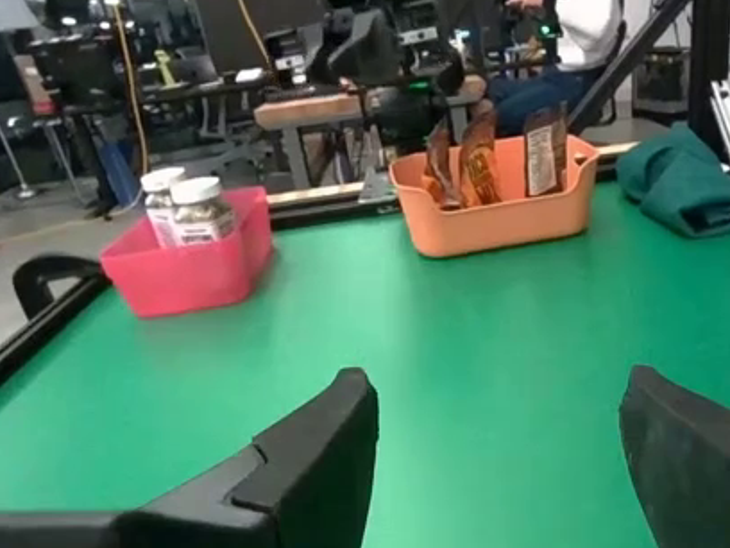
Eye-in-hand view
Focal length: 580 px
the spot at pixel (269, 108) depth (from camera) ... 2.100 meters.
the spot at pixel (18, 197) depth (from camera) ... 5.608 meters.
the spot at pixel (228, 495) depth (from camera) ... 0.062 meters.
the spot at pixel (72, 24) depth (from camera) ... 4.615 meters.
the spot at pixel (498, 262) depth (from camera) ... 0.547 meters.
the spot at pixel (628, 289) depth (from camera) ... 0.449 meters.
